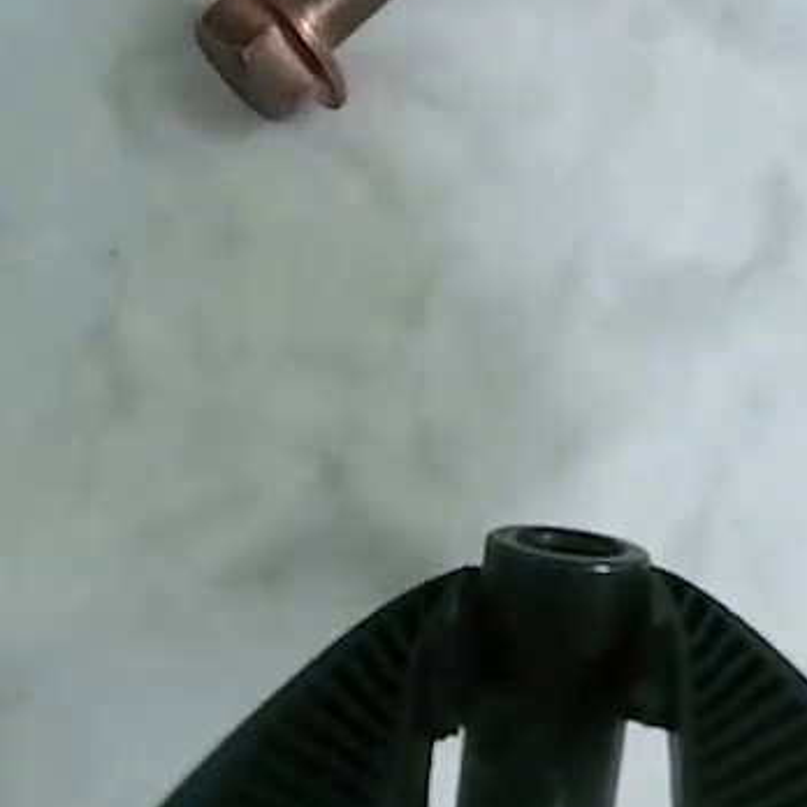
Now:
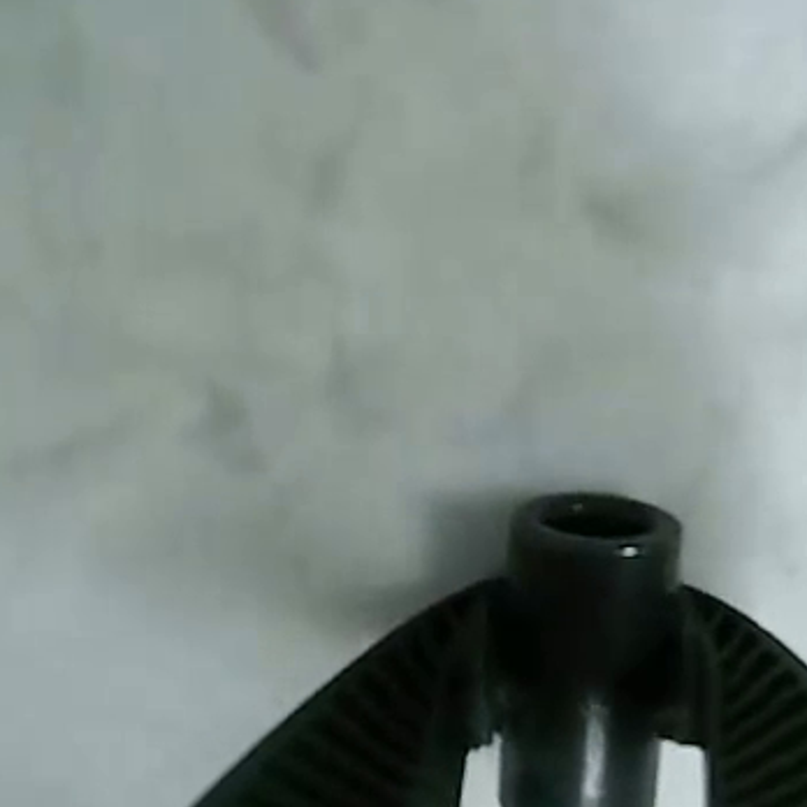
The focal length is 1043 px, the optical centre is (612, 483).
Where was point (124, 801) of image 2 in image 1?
out of view
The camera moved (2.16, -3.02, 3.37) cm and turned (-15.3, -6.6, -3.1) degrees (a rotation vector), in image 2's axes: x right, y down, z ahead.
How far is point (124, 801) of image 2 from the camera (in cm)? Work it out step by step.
In image 1: out of view, so can't triangulate
Estimated depth ≈ 11.7 cm
